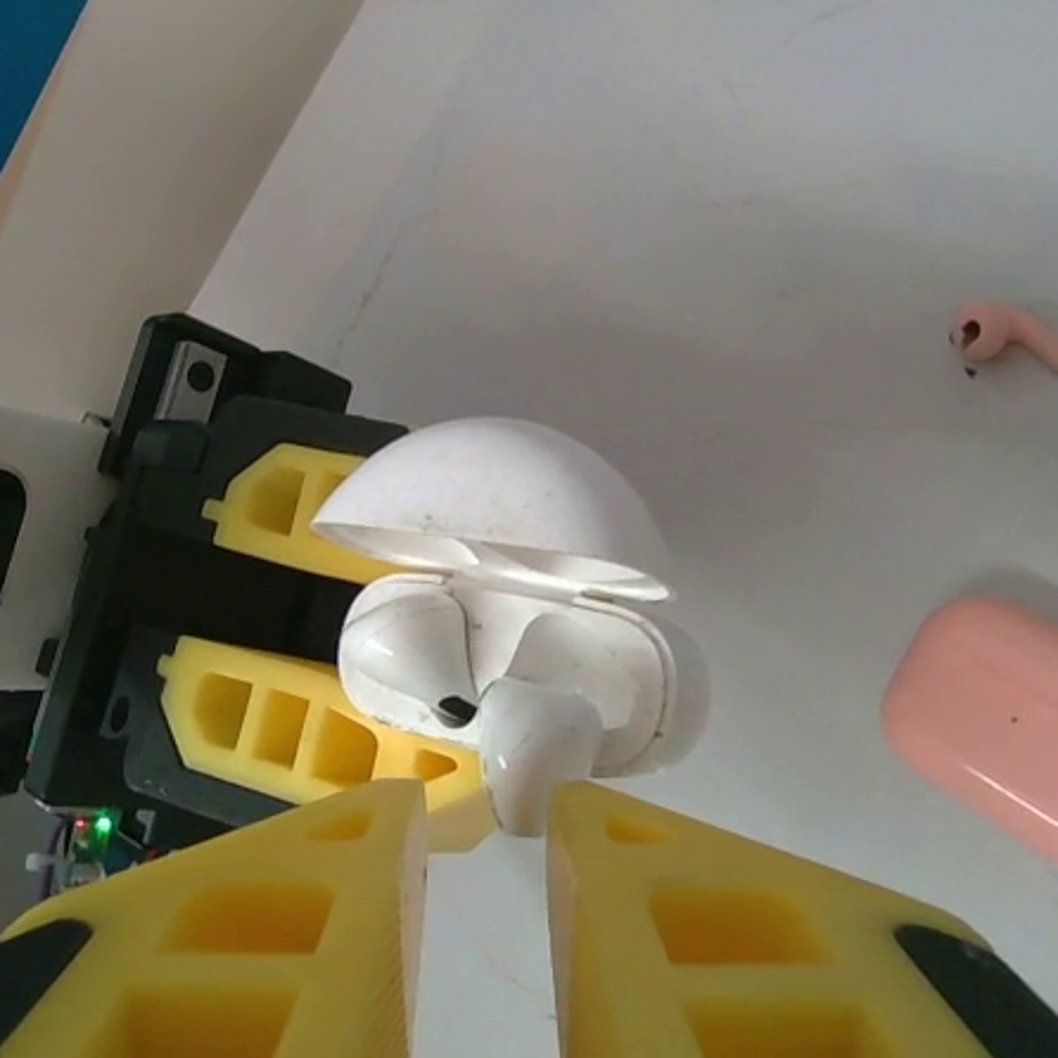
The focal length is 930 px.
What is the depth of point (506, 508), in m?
0.105
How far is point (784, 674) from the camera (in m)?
0.257
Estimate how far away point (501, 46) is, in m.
0.463
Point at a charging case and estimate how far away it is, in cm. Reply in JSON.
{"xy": [508, 518], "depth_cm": 10.4}
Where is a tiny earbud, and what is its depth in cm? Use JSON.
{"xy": [409, 644], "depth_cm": 11.3}
